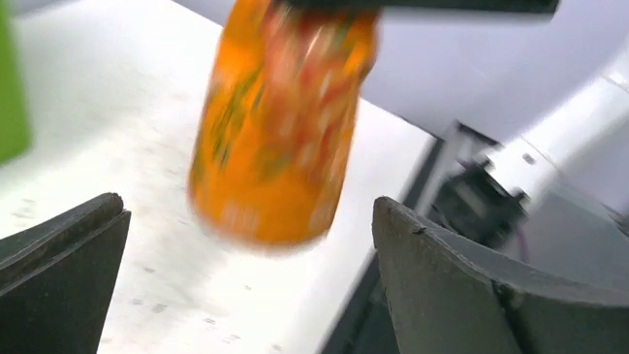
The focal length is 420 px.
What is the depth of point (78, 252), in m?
0.110
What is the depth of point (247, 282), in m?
0.465
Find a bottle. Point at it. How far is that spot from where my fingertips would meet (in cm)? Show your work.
Where the fingertips would meet: at (246, 203), depth ≈ 14.9 cm
Bottle: at (296, 53), depth ≈ 11.6 cm
Forward = object depth − fingertip depth = 11.6 − 14.9 = -3.3 cm
Right of the fingertips ≈ 1.5 cm
Down from the fingertips ≈ -4.5 cm
Distance = √(forward² + right² + down²) = √((-3.3)² + 1.5² + (-4.5)²) = 5.8 cm
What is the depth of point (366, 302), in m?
0.479
